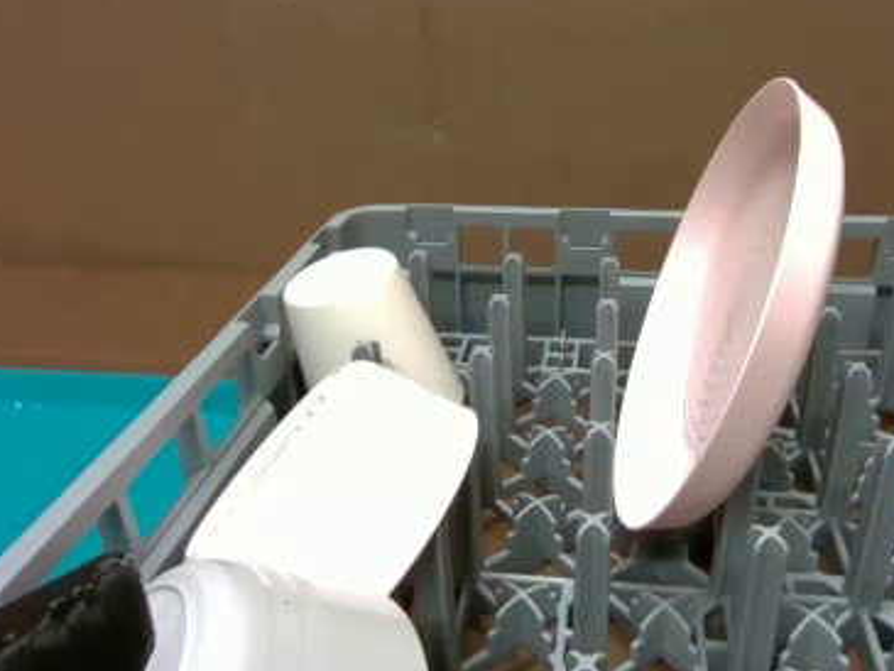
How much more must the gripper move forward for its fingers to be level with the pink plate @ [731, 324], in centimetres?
24.1 centimetres.
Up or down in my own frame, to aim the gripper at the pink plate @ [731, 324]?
Down.
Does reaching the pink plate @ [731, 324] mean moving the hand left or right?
Right.
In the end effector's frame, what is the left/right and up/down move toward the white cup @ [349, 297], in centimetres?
8.3 centimetres to the left, 7.6 centimetres down.
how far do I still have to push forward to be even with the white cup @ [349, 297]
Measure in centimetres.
26.2 centimetres.
